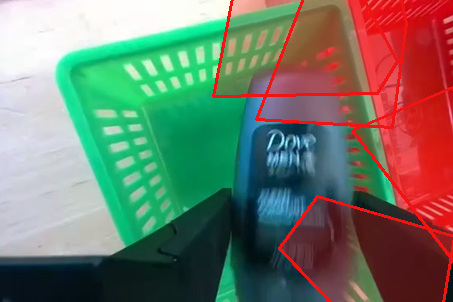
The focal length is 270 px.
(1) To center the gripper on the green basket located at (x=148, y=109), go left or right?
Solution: left
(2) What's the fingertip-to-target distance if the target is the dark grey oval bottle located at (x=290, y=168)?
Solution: roughly 1.0 in
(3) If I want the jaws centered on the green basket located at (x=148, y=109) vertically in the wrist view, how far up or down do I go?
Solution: 1.1 in up
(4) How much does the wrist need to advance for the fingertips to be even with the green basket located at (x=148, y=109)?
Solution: roughly 2.0 in
